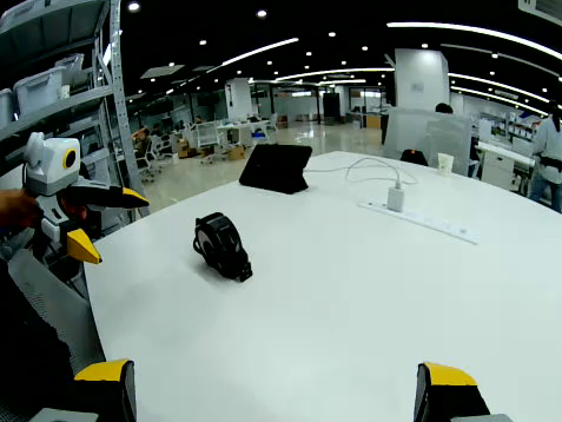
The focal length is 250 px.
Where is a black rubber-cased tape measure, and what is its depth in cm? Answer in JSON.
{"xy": [217, 237], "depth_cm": 34.6}
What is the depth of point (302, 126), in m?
4.771
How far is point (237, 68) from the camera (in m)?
4.787
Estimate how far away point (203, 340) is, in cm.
27.0
